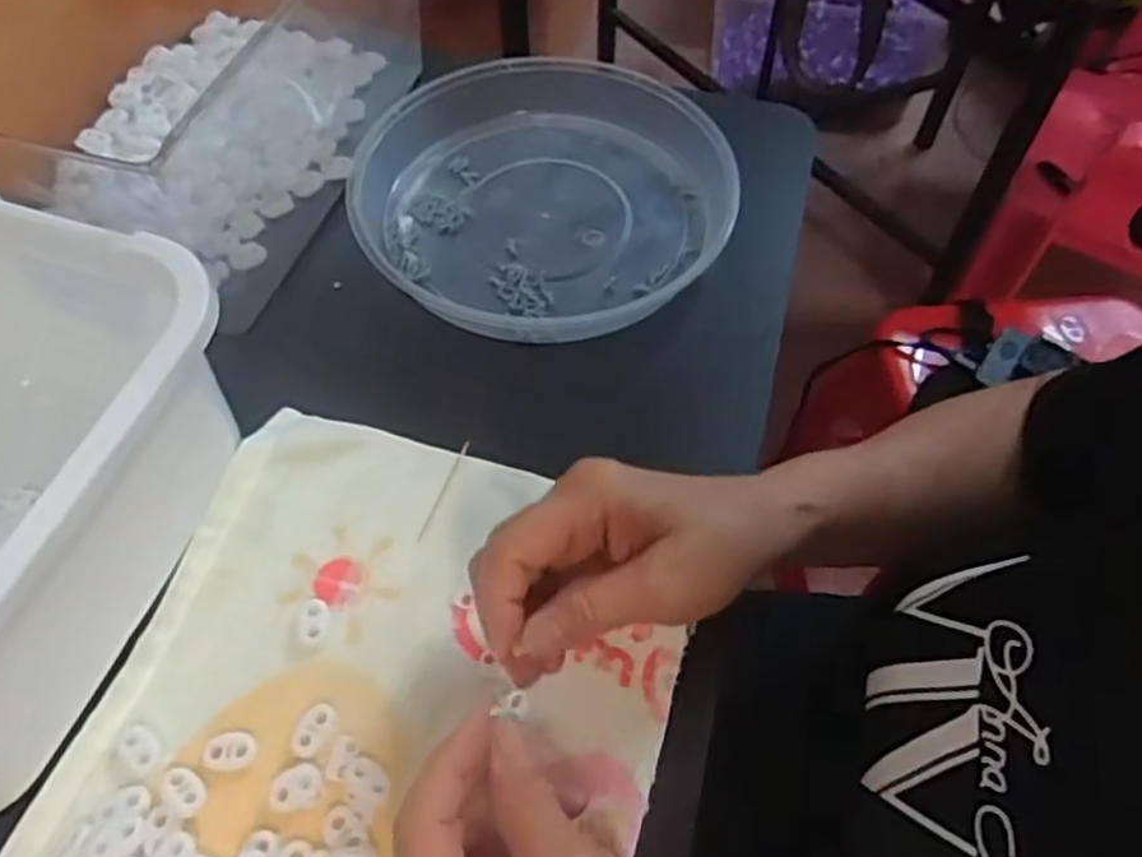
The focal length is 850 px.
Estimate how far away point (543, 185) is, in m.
0.519
